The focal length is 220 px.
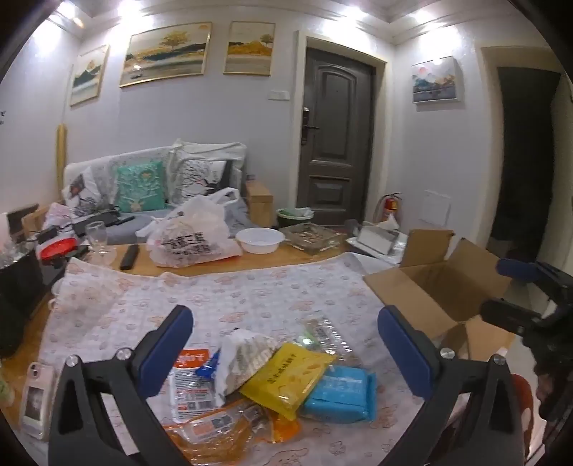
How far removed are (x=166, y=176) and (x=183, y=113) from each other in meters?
0.560

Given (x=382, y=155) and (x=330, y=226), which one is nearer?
(x=382, y=155)

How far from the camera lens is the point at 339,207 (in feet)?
7.799

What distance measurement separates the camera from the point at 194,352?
280 mm

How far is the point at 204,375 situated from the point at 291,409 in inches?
5.02

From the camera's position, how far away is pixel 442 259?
1.179 ft

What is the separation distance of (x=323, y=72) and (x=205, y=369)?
2479 millimetres

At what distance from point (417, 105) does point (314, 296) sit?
2.198 metres

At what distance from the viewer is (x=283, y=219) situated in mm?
1612

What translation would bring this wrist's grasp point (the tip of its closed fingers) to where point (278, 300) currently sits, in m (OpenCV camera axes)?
(-0.015, 0.081, 0.302)

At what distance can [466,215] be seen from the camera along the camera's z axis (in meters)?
1.287

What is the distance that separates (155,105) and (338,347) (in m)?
2.036

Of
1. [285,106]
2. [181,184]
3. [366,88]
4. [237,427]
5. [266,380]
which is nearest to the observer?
[237,427]

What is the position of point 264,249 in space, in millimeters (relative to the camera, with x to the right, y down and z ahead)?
(-61, 19, 619)

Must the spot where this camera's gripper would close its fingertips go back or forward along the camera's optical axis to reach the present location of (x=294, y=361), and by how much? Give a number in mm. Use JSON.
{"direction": "forward", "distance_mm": 109}

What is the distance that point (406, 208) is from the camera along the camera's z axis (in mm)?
1976

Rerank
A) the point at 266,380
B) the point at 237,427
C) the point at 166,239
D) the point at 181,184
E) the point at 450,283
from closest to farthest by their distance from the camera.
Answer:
the point at 237,427 < the point at 266,380 < the point at 450,283 < the point at 166,239 < the point at 181,184

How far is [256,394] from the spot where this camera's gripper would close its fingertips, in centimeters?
16.2

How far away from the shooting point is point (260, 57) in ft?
4.519

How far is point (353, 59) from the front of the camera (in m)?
1.705

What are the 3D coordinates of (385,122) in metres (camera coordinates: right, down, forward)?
(1.050, -1.262, 1.891)

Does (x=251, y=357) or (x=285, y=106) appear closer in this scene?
(x=251, y=357)

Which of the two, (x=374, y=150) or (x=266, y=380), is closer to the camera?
(x=266, y=380)

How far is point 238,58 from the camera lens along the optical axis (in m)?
1.338

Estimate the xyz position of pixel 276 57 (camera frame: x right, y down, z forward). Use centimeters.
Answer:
(-8.4, -162.2, 142.1)

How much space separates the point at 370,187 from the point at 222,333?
7.771 ft

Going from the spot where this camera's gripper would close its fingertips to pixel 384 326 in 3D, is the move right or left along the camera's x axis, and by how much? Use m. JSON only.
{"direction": "right", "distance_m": 0.053}
